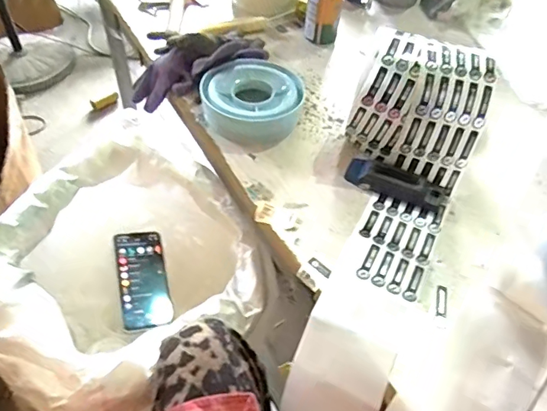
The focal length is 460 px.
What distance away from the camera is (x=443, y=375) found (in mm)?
470

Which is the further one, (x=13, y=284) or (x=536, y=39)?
(x=536, y=39)

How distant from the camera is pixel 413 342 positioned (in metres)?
0.49

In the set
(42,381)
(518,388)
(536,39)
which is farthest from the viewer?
(536,39)

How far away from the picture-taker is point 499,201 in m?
0.63

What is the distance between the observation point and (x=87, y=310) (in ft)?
2.19

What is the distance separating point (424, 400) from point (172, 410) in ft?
0.82

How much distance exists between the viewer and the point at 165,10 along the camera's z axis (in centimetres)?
91.8

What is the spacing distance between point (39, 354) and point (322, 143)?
18.18 inches

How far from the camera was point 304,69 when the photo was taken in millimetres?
828

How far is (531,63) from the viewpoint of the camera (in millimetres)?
828

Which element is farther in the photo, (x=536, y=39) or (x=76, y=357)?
(x=536, y=39)

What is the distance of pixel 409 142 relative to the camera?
2.009 feet

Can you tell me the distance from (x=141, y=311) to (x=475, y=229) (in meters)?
0.47

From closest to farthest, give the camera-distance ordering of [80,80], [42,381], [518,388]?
[518,388] < [42,381] < [80,80]

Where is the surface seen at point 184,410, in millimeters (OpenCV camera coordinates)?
(-89, 204, 466)

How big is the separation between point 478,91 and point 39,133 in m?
1.41

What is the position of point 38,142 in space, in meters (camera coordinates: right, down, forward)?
(-0.773, -0.207, 1.496)

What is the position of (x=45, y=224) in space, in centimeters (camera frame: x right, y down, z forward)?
(-30.6, 2.5, 61.5)

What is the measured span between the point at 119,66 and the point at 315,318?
905 mm

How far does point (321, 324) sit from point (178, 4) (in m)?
0.69

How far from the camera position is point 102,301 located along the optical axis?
2.249 ft
